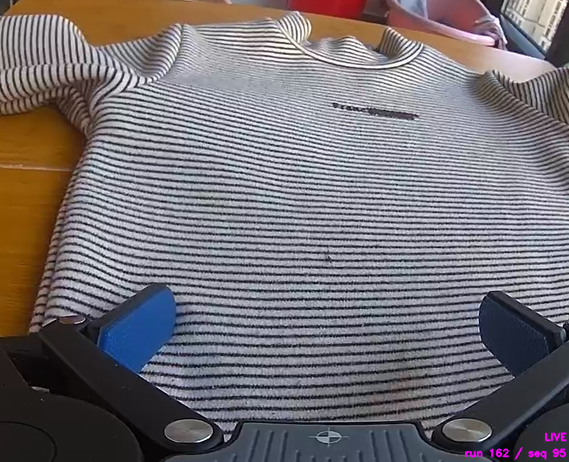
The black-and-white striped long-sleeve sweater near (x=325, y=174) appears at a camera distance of 22.7 centimeters.
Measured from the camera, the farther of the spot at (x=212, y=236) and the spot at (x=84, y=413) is the spot at (x=212, y=236).
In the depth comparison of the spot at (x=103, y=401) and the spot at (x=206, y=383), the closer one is the spot at (x=103, y=401).
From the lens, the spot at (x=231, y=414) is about 13.4 centimeters away.
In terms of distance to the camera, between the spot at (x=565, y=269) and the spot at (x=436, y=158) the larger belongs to the spot at (x=436, y=158).
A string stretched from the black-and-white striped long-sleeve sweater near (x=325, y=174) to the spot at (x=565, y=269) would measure 13.2 centimeters.
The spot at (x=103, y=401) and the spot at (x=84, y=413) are 0.8 centimeters apart.
